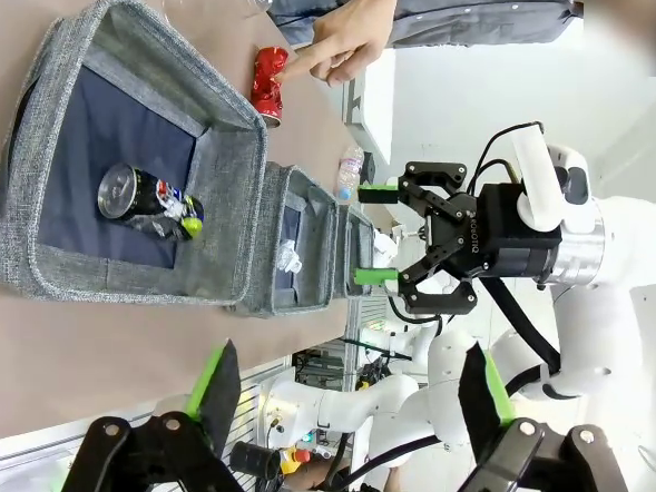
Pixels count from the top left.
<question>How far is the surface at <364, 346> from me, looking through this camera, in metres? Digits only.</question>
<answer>2.07</answer>
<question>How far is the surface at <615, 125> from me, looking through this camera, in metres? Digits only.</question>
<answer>2.30</answer>
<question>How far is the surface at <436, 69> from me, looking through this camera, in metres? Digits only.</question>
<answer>2.63</answer>
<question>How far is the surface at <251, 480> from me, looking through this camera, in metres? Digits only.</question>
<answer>0.92</answer>
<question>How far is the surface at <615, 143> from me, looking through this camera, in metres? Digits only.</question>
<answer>2.48</answer>
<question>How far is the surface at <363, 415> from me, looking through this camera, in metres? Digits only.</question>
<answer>0.98</answer>
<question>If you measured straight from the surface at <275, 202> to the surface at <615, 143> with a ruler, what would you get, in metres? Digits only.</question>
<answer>3.07</answer>
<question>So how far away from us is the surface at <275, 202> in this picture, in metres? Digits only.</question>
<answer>0.55</answer>
